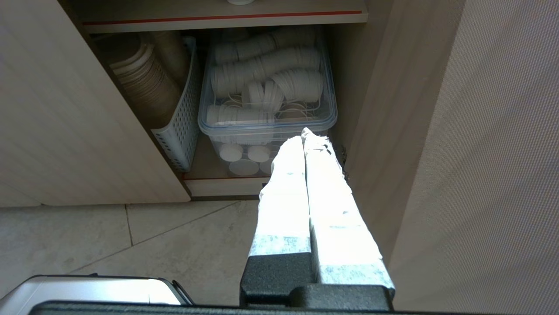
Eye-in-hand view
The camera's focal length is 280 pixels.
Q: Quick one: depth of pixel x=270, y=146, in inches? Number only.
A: 27.3
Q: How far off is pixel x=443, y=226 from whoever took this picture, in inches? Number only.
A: 11.4
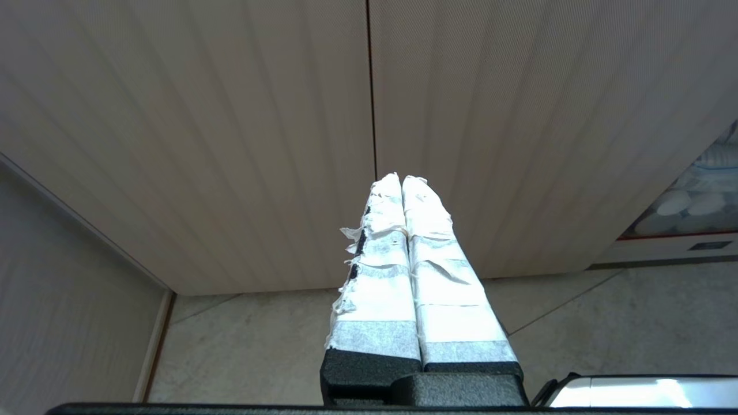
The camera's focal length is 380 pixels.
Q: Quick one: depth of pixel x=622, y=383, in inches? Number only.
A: 18.8
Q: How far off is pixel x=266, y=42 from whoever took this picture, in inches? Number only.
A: 12.7
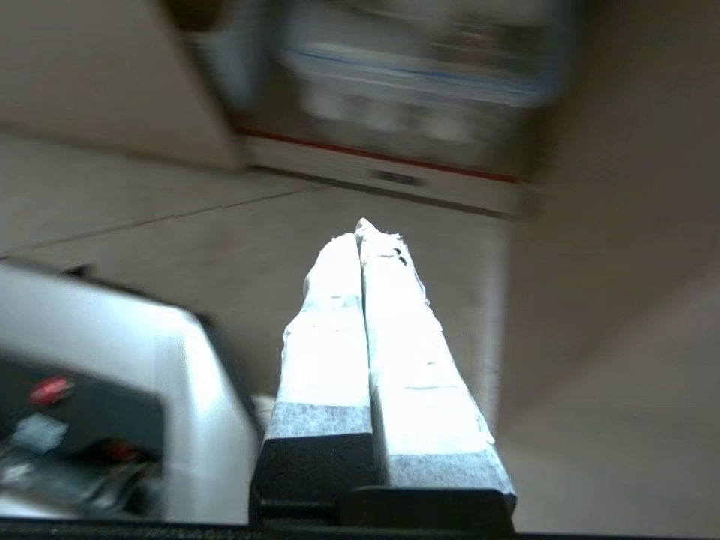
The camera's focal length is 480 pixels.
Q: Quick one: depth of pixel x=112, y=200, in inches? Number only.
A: 31.7
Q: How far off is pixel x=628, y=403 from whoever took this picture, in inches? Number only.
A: 13.8
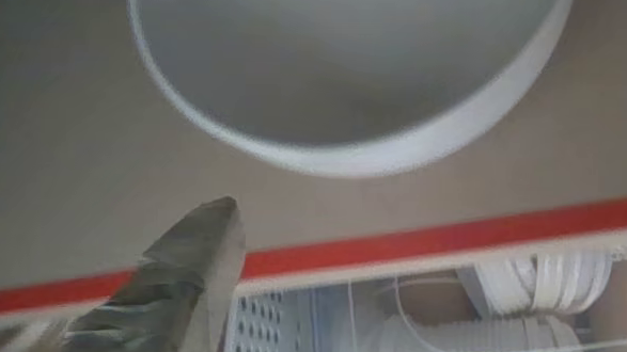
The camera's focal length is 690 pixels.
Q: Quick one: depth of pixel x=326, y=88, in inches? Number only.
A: 8.3
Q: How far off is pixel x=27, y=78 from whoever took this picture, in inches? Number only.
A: 11.9
